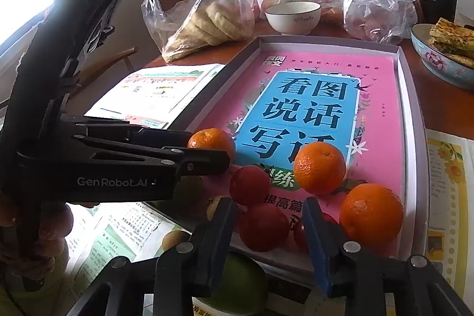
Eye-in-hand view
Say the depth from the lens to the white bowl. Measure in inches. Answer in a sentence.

Seen from the camera, the white bowl lies at a depth of 14.4 inches.

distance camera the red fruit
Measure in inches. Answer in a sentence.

The range from the camera to the red fruit is 5.2 inches.

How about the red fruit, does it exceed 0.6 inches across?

yes

